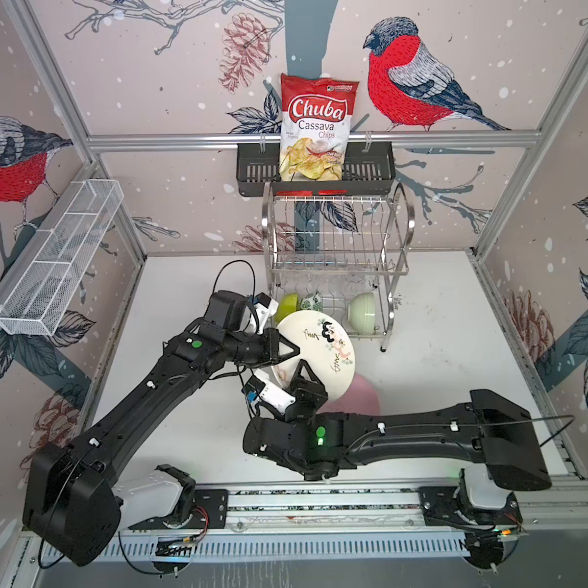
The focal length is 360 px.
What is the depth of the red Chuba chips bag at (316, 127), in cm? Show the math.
Actual span ~ 17.1 cm
Edges: (281, 127), (352, 127)
Span in the image = 352 - 281 = 71 px
Depth = focal length * actual span / span in the image = 360 * 17.1 / 71 = 86.7 cm
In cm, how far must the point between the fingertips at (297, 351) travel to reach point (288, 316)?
7.8
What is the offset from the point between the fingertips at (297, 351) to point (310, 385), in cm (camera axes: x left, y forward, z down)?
-2.3, -9.5, 4.5
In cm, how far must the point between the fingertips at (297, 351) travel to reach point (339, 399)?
12.9
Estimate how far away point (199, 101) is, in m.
0.90
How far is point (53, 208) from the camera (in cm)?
83.8
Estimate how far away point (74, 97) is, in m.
0.87
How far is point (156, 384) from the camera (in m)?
0.50
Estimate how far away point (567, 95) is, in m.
0.85
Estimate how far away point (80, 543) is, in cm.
39.0
